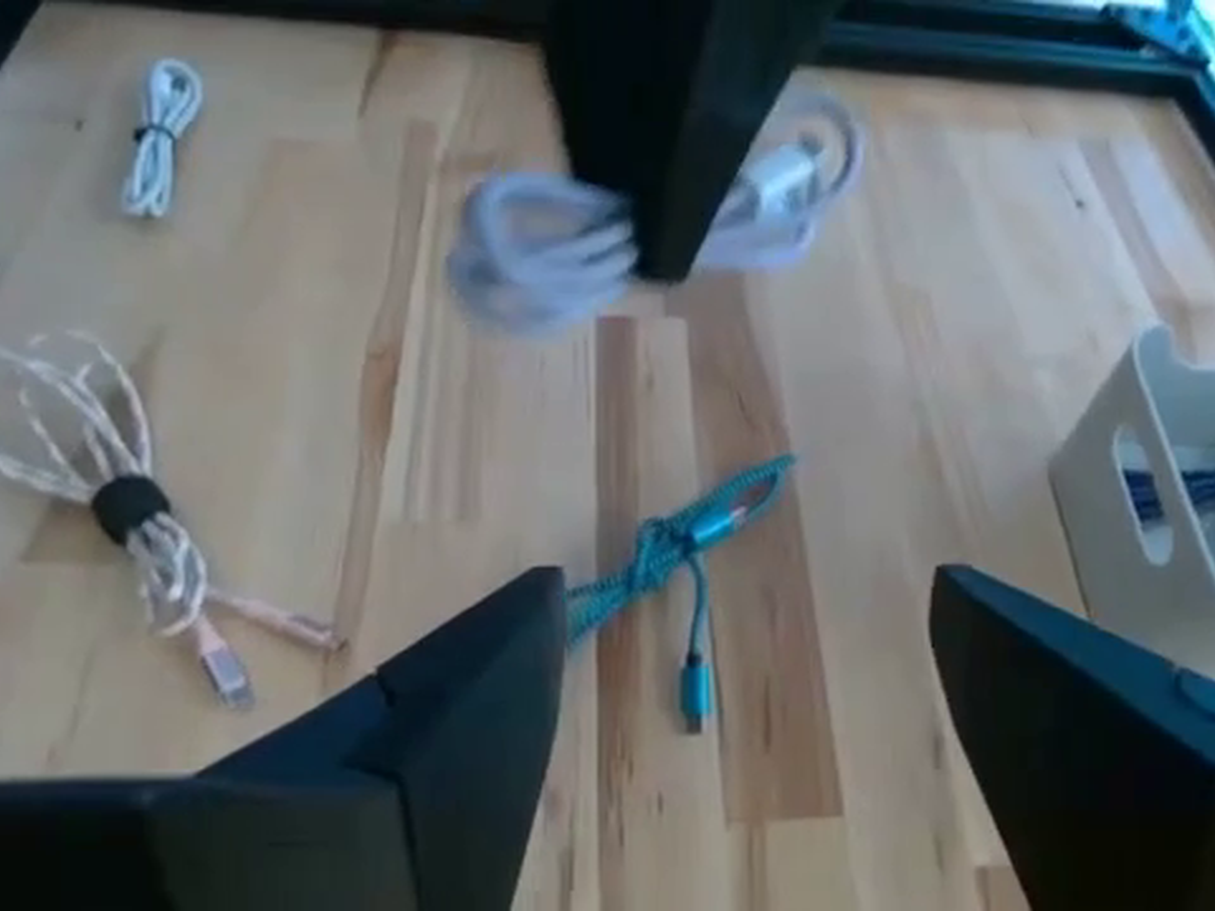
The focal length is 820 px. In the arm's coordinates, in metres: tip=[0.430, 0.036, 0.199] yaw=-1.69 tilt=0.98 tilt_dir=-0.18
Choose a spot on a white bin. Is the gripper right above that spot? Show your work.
White bin: at (1188, 555)
Going straight down, the gripper lands at: (659, 858)
Offset right in the image: about 0.178 m
Offset up in the image: about 0.088 m
Image right, in the arm's axes = (cos(yaw), sin(yaw)) = (cos(-1.69), sin(-1.69)) = (-0.119, -0.993)
Image up, in the arm's axes = (-sin(yaw), cos(yaw)) = (0.993, -0.119)
Move = offset right * image right + offset up * image up = 0.178 * (-0.119, -0.993) + 0.088 * (0.993, -0.119) = (0.066, -0.187) m
New position = tip + move = (0.430, 0.036) + (0.066, -0.187) = (0.496, -0.151) m
Distance to move = sqrt(0.066^2 + (-0.187)^2) = 0.198 m
Lined up (within 0.02 m)? 0.198 >= 0.02, so no
